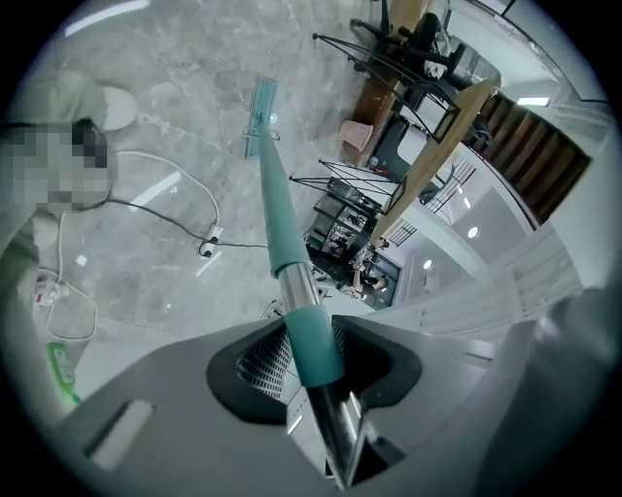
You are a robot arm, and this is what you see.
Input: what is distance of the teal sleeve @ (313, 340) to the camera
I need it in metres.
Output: The teal sleeve @ (313, 340) sits about 0.08 m away.
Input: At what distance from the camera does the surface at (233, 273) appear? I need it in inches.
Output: I'd say 41 in.
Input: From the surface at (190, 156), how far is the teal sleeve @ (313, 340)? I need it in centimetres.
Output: approx 58 cm
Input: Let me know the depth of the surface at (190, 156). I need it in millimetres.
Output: About 348 mm from the camera.
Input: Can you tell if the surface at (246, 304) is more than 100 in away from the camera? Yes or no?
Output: no
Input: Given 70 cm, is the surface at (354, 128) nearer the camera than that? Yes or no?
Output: no
